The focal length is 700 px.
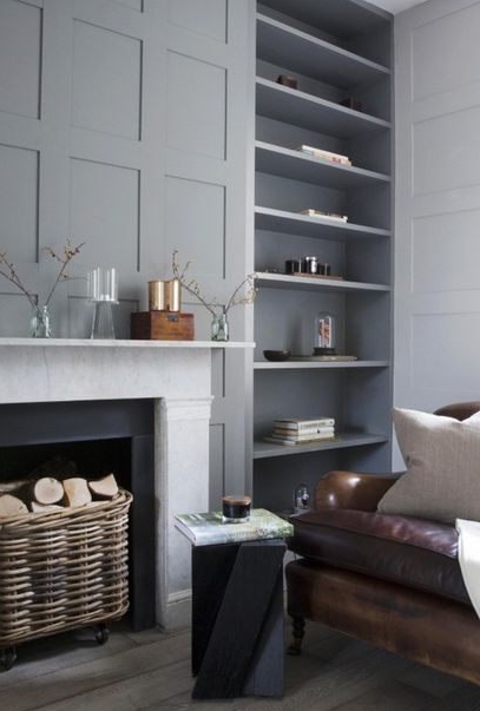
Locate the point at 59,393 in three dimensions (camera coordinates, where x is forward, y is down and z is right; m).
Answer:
(2.49, 0.13, -0.63)

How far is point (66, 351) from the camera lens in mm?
2510

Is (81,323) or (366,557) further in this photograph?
(81,323)

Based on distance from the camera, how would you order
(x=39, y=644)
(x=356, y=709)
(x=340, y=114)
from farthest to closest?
(x=340, y=114) > (x=39, y=644) > (x=356, y=709)

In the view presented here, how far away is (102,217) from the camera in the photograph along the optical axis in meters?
2.71

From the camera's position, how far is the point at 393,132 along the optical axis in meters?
3.86

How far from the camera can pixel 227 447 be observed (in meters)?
3.09

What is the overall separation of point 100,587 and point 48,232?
4.23ft

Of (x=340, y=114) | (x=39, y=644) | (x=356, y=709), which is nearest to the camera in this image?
(x=356, y=709)

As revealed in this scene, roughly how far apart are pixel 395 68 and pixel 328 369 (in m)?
1.72

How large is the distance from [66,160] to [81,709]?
6.05ft

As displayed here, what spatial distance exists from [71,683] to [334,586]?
89 cm

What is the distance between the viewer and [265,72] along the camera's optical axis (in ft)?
12.2

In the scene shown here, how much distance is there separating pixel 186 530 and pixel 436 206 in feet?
7.41

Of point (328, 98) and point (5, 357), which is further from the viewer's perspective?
point (328, 98)

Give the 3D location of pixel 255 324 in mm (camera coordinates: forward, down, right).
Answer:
(3726, -163, 83)

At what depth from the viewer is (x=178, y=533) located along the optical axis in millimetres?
2748

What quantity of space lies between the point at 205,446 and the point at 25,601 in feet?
2.85

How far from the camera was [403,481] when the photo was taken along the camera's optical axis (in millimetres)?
2446

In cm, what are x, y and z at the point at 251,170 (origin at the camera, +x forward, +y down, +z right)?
(320, -85, 6)

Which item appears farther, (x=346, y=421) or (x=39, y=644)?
(x=346, y=421)

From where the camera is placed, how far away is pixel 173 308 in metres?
2.70

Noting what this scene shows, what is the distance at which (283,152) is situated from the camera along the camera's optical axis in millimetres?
3338
